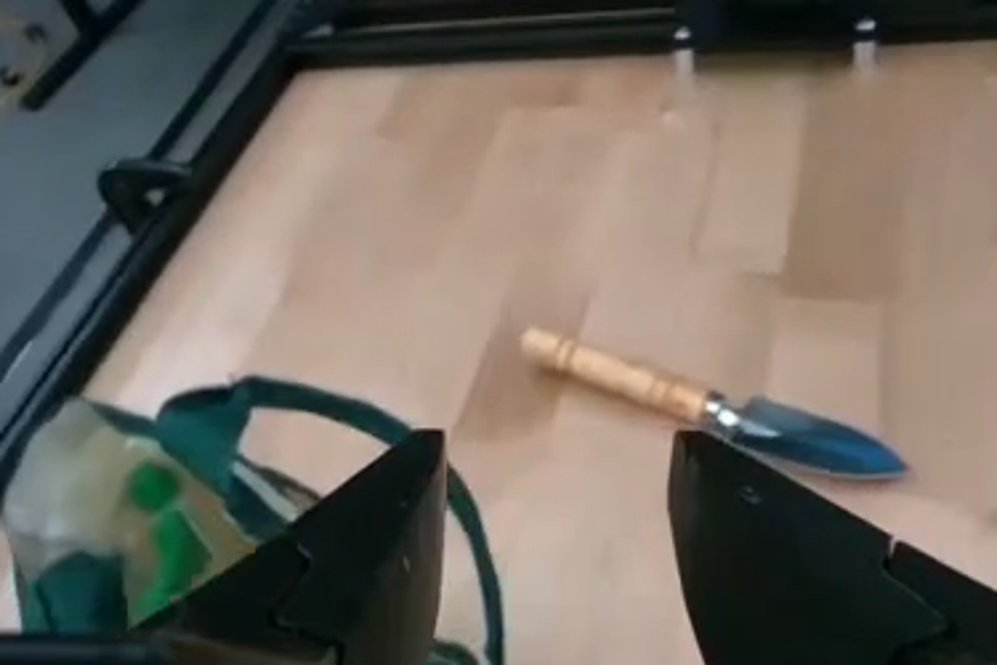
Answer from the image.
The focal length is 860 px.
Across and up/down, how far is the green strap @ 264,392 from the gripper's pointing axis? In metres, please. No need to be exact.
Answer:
Left: 0.08 m, then down: 0.06 m
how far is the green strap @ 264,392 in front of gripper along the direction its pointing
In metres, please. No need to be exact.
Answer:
Roughly 0.15 m
